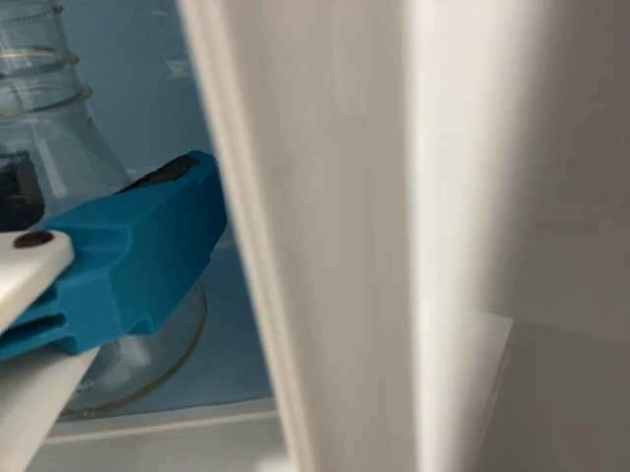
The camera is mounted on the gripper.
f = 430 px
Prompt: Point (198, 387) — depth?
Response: about 16.6 cm

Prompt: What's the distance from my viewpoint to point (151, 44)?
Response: about 21.8 cm

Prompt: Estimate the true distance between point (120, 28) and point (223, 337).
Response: about 16.0 cm

